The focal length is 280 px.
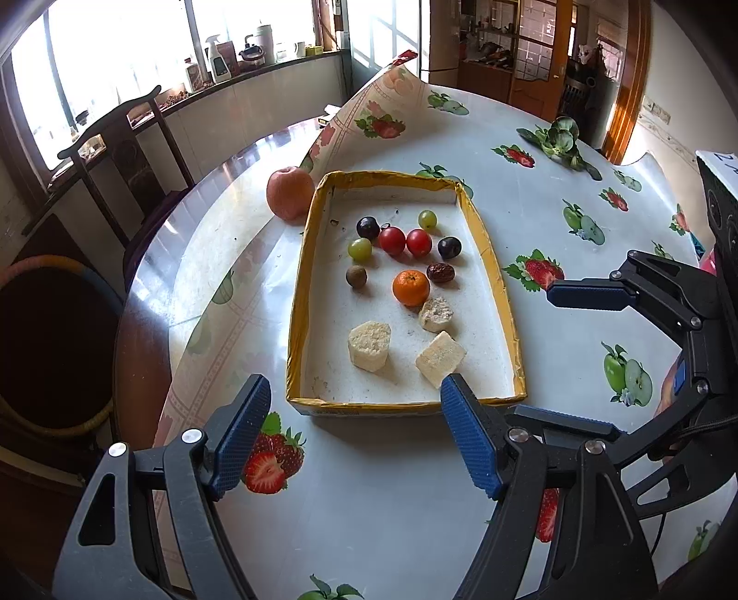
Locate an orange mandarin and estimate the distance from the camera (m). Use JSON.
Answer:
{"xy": [409, 287], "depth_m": 0.255}

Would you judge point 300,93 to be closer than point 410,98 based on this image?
No

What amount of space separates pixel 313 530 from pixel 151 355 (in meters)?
0.28

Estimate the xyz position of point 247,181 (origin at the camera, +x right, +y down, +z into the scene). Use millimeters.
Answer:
(-216, -244, 506)

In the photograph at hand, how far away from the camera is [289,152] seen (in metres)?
0.56

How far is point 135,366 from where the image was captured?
285 mm

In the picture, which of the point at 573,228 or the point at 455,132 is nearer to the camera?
the point at 573,228

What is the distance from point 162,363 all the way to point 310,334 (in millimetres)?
207

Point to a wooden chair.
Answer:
(125, 152)

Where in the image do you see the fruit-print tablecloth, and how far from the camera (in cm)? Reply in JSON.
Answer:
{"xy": [531, 217], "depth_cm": 35.0}

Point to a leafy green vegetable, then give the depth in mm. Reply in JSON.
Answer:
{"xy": [558, 138], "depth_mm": 418}

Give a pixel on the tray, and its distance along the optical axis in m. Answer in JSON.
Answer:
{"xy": [400, 346], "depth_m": 0.250}

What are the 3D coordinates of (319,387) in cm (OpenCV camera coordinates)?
(-3.0, 7.1, 23.0)

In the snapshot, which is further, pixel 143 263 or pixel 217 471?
pixel 143 263

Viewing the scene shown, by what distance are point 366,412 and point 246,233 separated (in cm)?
33.5

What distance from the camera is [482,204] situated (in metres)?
0.36

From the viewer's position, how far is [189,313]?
32.8 centimetres

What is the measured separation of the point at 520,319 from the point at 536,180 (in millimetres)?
292

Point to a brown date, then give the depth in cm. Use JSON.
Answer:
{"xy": [441, 272], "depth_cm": 27.8}

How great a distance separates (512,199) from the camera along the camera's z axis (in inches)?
14.41

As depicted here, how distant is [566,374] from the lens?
21.8 cm

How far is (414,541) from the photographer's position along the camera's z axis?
0.515 feet

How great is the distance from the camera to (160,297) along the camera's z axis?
34.8 centimetres
